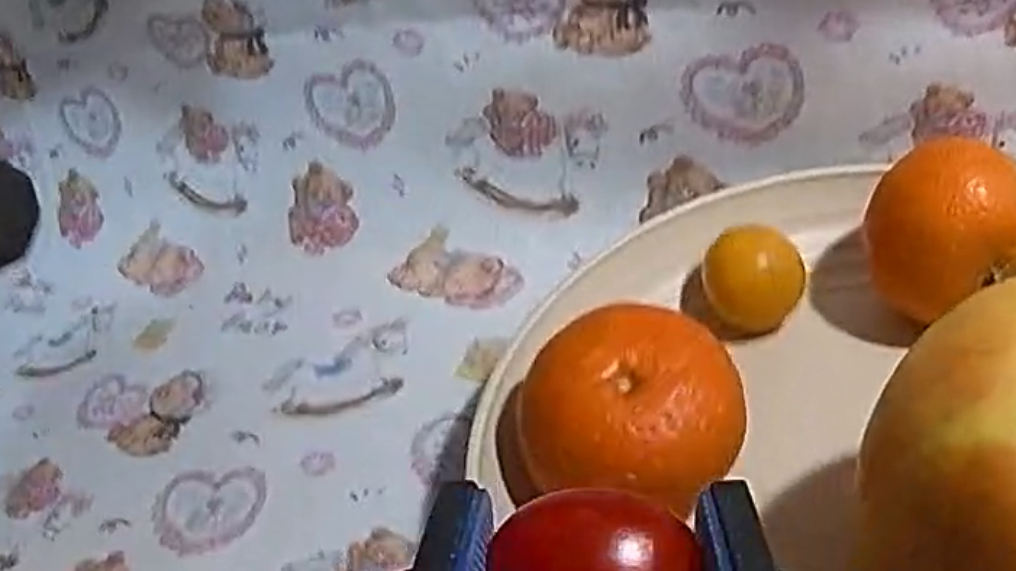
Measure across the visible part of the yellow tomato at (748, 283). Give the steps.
Actual size ≈ 2.8 cm
Endpoints: (707, 250), (788, 315)
Size in pixels = √((788 - 707)² + (315 - 250)²) = 104 px
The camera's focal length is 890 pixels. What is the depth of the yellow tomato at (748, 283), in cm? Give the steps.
Distance from the camera = focal length · actual size / size in pixels = 890 · 2.8 / 104 = 24.0 cm
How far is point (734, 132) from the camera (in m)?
0.264
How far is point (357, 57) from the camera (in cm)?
27.9
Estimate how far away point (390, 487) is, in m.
0.223
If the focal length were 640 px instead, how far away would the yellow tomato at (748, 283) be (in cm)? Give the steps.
Distance from the camera = focal length · actual size / size in pixels = 640 · 2.8 / 104 = 17.2 cm
